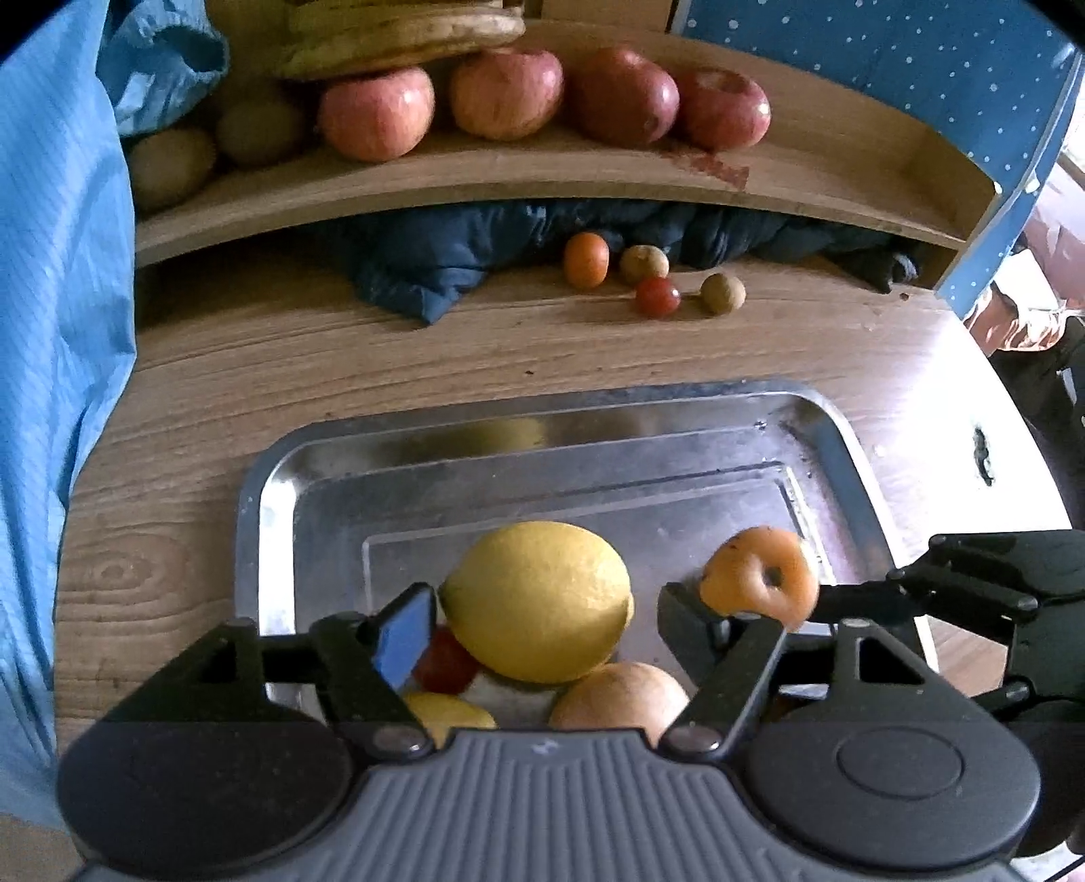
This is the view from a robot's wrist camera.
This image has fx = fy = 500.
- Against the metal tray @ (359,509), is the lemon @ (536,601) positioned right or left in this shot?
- right
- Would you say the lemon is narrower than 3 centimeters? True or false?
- false
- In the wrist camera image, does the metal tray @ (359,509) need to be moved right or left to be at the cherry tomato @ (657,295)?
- right
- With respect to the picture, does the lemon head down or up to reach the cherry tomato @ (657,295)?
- up
